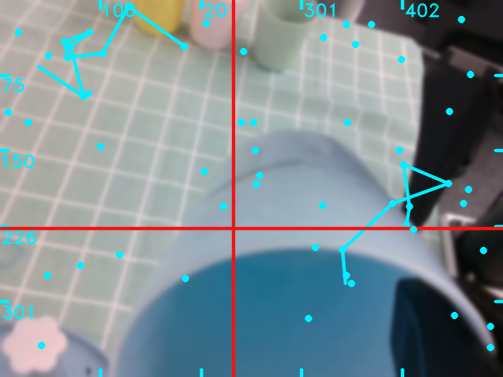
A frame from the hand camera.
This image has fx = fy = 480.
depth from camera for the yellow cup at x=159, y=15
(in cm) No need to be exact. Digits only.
60

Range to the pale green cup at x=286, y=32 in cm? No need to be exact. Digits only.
60

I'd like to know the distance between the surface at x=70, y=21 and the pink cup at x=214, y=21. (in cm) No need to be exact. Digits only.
18

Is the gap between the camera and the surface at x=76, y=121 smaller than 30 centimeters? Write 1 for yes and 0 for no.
0

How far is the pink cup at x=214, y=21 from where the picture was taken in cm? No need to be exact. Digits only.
61

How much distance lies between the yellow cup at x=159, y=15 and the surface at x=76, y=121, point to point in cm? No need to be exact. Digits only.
18

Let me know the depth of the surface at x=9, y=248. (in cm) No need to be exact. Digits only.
43

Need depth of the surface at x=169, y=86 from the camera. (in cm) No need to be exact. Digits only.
59

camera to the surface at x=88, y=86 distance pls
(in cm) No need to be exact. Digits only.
56

